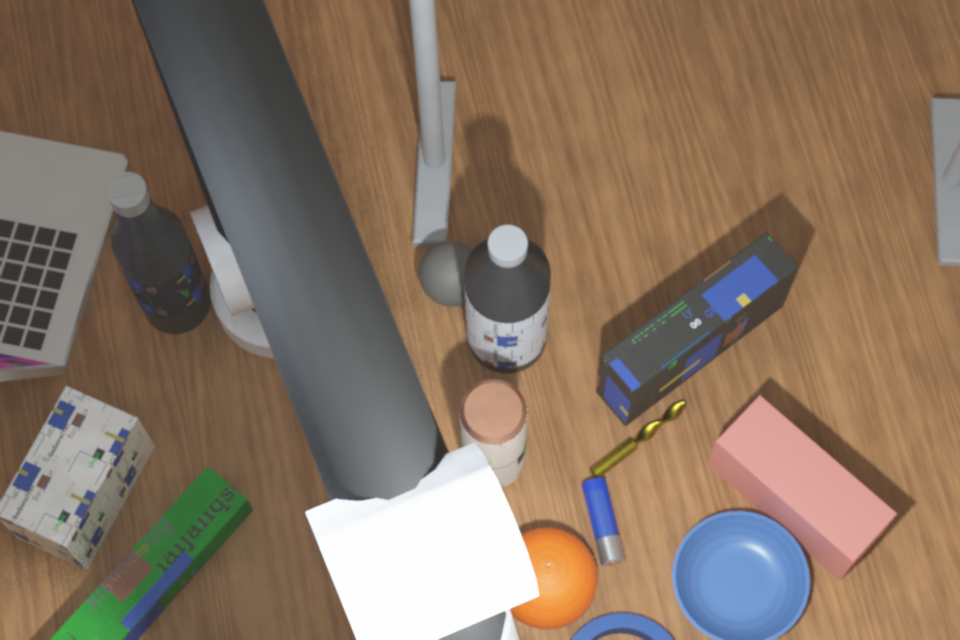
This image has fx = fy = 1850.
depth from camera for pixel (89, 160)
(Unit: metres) 1.65m
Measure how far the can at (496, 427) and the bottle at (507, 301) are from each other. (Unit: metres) 0.10m
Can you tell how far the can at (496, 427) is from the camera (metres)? 1.43m
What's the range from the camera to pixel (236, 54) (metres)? 1.03m
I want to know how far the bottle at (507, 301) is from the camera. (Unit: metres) 1.44m
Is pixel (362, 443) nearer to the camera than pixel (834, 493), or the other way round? pixel (362, 443)
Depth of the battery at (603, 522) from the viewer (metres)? 1.51m
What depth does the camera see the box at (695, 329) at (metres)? 1.50m
